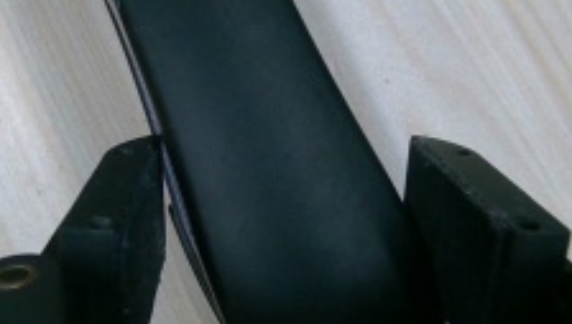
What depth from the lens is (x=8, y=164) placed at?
0.17 meters

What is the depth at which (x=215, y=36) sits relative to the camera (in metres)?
0.09

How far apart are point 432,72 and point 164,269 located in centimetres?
11.1

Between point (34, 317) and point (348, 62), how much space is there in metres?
0.15

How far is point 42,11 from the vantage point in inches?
6.97

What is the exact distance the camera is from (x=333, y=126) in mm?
92

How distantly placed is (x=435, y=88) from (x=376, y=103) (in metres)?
0.02

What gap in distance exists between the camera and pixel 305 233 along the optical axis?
0.09 meters

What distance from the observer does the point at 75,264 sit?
0.07m

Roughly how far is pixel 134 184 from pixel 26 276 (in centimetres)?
2.1

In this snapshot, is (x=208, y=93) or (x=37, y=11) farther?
(x=37, y=11)

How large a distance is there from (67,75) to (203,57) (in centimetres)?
10.2

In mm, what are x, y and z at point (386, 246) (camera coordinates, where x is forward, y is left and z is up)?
(89, -15, -13)

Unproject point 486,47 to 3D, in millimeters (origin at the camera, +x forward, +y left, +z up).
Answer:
(195, -68, 39)

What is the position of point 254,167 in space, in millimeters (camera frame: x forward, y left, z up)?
(89, 5, -1)

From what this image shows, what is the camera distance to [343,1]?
0.623 feet

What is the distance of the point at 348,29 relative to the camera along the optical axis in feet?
0.62

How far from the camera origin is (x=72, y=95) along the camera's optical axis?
0.18 metres

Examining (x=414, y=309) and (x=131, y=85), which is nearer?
(x=414, y=309)

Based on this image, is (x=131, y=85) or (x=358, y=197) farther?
(x=131, y=85)

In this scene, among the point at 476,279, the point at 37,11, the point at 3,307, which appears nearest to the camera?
the point at 3,307

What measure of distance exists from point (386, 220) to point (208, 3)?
4.7 cm

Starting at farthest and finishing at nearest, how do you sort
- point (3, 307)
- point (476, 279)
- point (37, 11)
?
point (37, 11)
point (476, 279)
point (3, 307)
